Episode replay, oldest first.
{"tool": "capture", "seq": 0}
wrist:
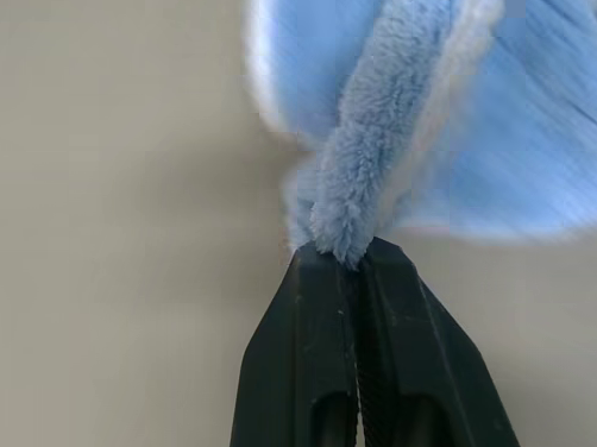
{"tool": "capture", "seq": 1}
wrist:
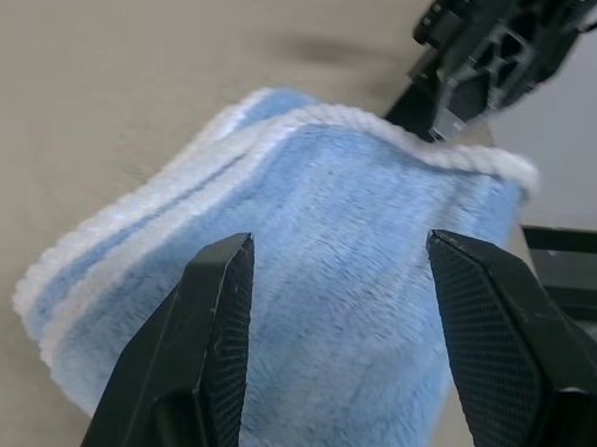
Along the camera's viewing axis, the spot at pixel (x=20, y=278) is 18 cm out.
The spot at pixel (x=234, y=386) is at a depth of 8 cm.
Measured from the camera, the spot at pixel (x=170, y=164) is 20 cm away.
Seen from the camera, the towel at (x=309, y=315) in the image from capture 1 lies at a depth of 15 cm.
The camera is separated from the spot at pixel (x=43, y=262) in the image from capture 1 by 15 cm.
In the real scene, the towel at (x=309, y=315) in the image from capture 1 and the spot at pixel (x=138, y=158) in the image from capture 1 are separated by 12 cm, point to point.
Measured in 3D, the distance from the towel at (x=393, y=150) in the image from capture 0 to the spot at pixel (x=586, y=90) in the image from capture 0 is 6 cm.
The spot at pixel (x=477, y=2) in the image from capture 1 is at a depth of 16 cm.
